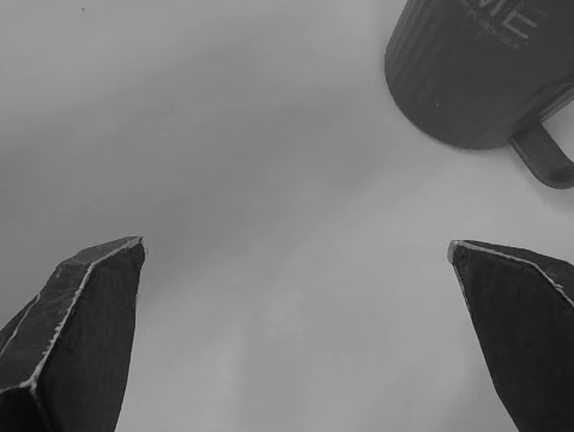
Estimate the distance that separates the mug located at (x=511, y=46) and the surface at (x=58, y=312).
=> 14.7 cm
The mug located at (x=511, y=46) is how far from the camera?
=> 14.8 cm
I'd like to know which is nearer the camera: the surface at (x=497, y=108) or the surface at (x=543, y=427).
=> The surface at (x=543, y=427)
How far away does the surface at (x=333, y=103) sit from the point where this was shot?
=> 20.4 cm
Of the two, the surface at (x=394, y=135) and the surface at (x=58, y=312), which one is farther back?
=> The surface at (x=394, y=135)
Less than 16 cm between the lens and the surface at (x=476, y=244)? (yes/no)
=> Yes
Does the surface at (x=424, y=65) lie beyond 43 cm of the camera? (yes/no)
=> No
